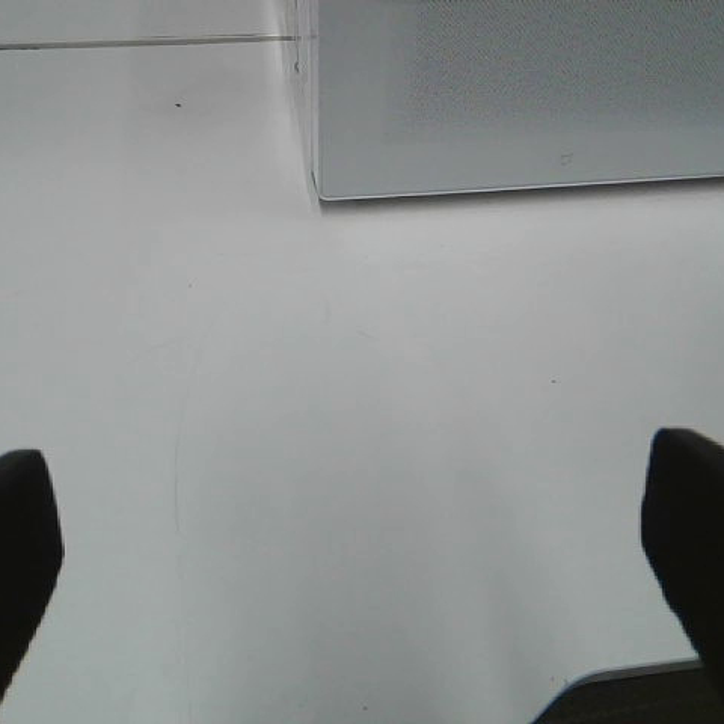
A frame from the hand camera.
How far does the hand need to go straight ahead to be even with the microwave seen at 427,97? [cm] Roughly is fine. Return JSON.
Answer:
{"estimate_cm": 40}
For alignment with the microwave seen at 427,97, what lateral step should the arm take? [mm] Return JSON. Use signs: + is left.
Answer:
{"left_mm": -53}
